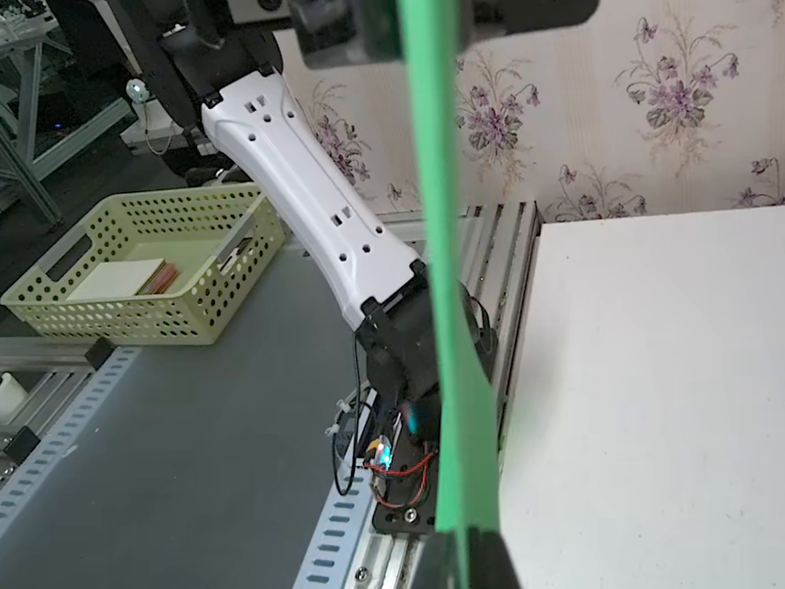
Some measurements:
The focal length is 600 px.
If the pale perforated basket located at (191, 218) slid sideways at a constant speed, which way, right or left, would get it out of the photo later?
right
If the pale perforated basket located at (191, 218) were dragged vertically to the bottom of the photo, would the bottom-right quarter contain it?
no
